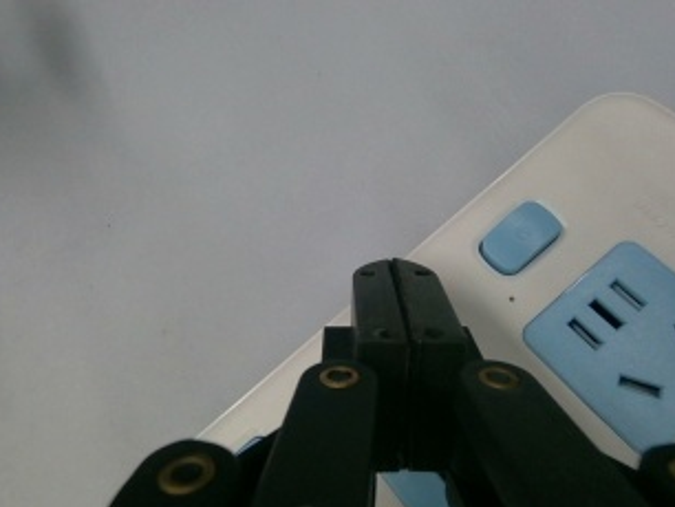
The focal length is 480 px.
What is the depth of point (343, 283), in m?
0.15
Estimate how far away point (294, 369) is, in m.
0.11
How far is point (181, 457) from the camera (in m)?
0.06
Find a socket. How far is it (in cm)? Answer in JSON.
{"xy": [645, 347], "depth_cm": 9.8}
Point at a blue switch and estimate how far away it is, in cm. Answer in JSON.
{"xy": [528, 230], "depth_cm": 11.2}
